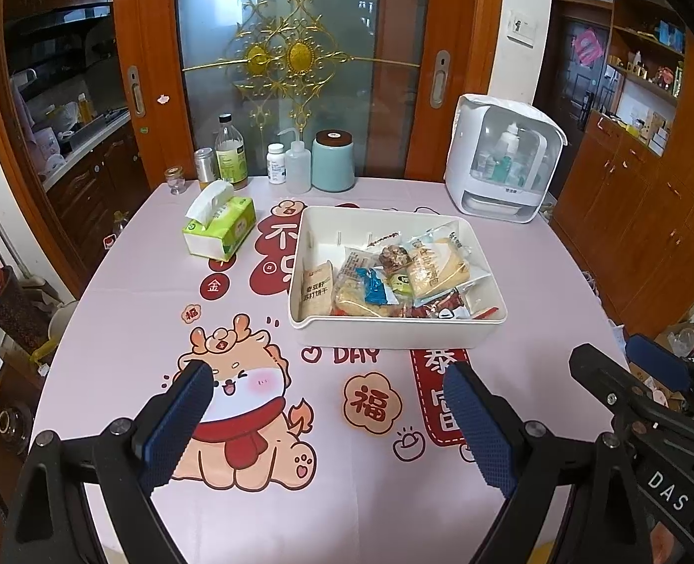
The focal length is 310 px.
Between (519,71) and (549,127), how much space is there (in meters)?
0.197

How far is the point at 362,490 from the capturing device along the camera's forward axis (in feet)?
1.014

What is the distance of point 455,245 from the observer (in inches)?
18.81

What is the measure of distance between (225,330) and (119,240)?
40.8 centimetres

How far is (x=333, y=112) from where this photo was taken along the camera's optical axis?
2.312ft

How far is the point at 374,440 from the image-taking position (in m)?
0.356

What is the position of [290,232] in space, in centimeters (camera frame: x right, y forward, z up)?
(-11.6, 62.0, 10.2)

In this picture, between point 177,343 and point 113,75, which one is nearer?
point 177,343

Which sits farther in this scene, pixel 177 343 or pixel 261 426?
pixel 177 343

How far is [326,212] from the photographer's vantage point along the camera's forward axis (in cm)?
54.3

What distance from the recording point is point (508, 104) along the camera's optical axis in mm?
530

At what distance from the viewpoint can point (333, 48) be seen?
57.1 centimetres

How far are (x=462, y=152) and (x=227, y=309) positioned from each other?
0.602 metres

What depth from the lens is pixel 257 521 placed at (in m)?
0.267

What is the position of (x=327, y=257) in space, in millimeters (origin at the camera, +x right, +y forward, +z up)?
(-37, 573, 46)

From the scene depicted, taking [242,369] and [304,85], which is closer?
[242,369]

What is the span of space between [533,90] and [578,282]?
533 millimetres

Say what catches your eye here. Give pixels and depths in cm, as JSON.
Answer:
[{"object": "teal canister", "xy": [332, 160], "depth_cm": 67.3}, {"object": "green tissue pack", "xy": [220, 226], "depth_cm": 51.4}, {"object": "white rectangular bin", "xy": [396, 332], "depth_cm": 40.4}, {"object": "white sterilizer cabinet", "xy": [501, 157], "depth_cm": 62.1}]
